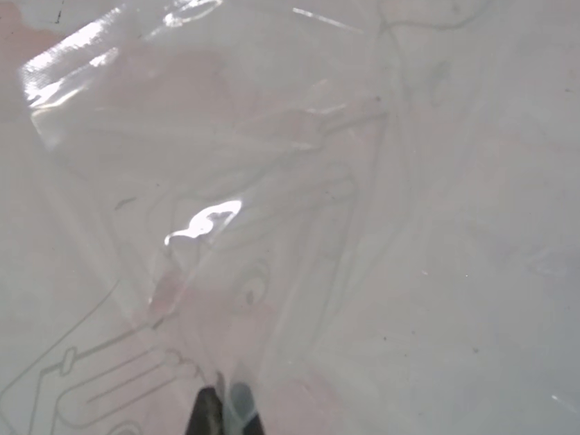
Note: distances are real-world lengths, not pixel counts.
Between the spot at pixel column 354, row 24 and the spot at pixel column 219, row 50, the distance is 83 mm.
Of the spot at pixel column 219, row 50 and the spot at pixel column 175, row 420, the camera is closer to the spot at pixel column 175, row 420.
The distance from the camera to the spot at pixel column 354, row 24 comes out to 280 mm.
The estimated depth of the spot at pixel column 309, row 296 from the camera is 243 mm.
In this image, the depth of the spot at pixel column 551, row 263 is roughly 254 mm.
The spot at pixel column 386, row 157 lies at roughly 262 mm from the camera.
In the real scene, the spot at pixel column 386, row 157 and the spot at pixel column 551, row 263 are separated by 91 mm, point to point.
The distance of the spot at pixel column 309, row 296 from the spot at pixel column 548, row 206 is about 130 mm.
